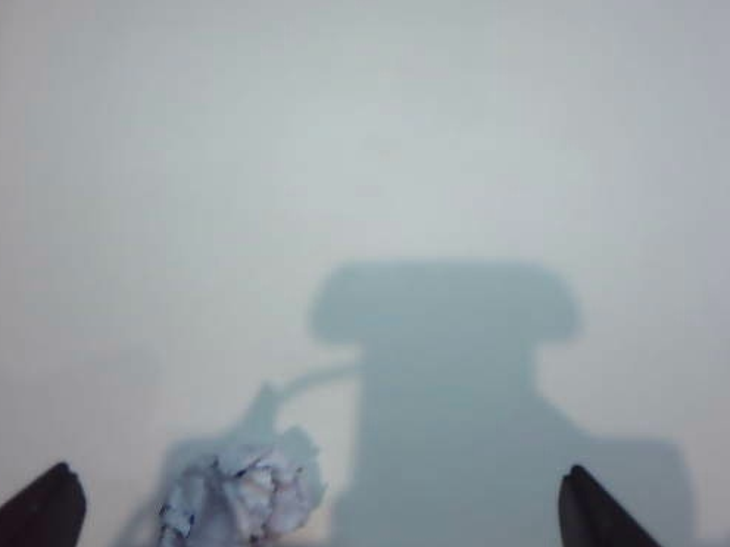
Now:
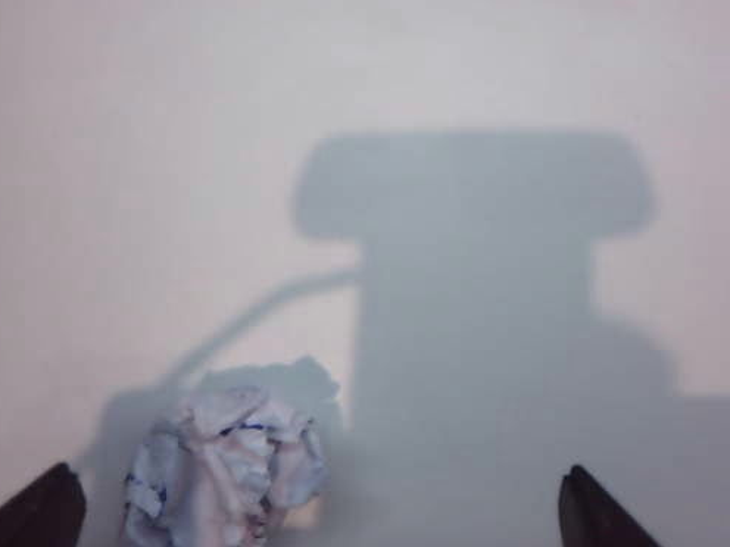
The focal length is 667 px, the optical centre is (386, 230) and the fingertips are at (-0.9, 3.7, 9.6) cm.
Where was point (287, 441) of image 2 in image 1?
[285, 481]
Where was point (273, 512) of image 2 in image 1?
[269, 537]
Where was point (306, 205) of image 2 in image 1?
[321, 319]
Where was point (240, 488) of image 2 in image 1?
[250, 514]
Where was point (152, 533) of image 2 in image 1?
out of view
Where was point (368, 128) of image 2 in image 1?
[364, 261]
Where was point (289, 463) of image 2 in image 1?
[284, 499]
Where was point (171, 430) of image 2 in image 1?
[199, 472]
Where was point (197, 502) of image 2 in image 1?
[213, 528]
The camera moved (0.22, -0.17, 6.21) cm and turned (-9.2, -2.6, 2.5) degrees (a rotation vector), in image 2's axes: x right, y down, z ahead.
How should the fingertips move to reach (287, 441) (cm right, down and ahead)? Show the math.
In image 1: (285, 481)
Lens distortion: small
With the camera's turn undone = (285, 481) rotated by (9.2, 2.6, -2.5) degrees = (328, 367)
Shift in y = 367 − 441 = -74 px
Pixels from centre = 367 − 230 = 137 px
Depth = (focal length × move down − pixels from centre × move ahead) ÷ shift = (667 × (-0.17) − 137 × 6.21) ÷ (-74) = (-113.39 − 850.77) ÷ (-74) = -964.16 ÷ (-74) = 13.0 cm
Right of the camera = (x − centre x) × depth ÷ focal length = (287 − 386) × 13.0 ÷ 667 = -1.9 cm
Down from the camera = (y − centre y) × depth ÷ focal length = (441 − 230) × 13.0 ÷ 667 = 4.1 cm
Offset = (right, down, depth) − fingertips = (-1.9, 4.1, 13.0) − (-0.9, 3.7, 9.6) = (-1.0, 0.4, 3.4) cm
Is that point where the fingertips would close? no
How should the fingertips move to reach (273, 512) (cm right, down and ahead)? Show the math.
In image 1: (269, 537)
Lens distortion: small
With the camera's turn undone = (269, 537) rotated by (9.2, 2.6, -2.5) degrees = (316, 417)
Shift in y = 417 − 512 = -95 px
Pixels from centre = 417 − 230 = 187 px
Depth = (focal length × move down − pixels from centre × move ahead) ÷ shift = (667 × (-0.17) − 187 × 6.21) ÷ (-95) = (-113.39 − 1161.27) ÷ (-95) = -1274.66 ÷ (-95) = 13.4 cm
Right of the camera = (x − centre x) × depth ÷ focal length = (273 − 386) × 13.4 ÷ 667 = -2.3 cm
Down from the camera = (y − centre y) × depth ÷ focal length = (512 − 230) × 13.4 ÷ 667 = 5.7 cm
Offset = (right, down, depth) − fingertips = (-2.3, 5.7, 13.4) − (-0.9, 3.7, 9.6) = (-1.4, 2.0, 3.8) cm
Is that point where the fingertips would close? no
